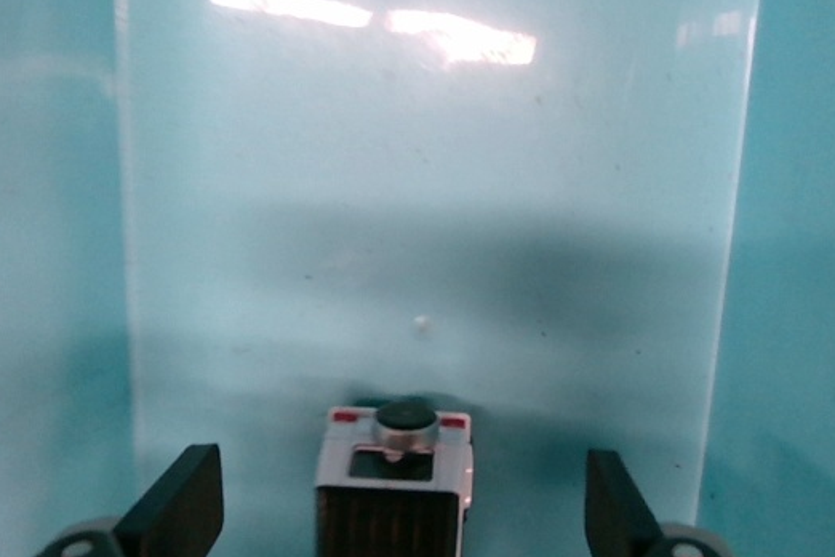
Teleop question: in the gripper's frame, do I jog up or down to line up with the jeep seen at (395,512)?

Down.

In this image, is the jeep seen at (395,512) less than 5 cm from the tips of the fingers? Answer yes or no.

Yes.

